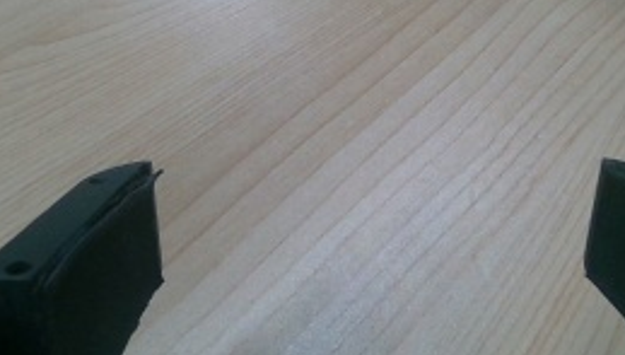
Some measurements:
For this image, is the camera closer to point (66, 83) or not, when compared with point (223, 204)?
Nope.

please estimate depth for point (445, 155)
Around 17.3 cm.

What's the camera depth reading for point (51, 100)?
Around 19.1 cm.

Do you think point (421, 124) or point (479, 18) is closer to the camera?
Point (421, 124).

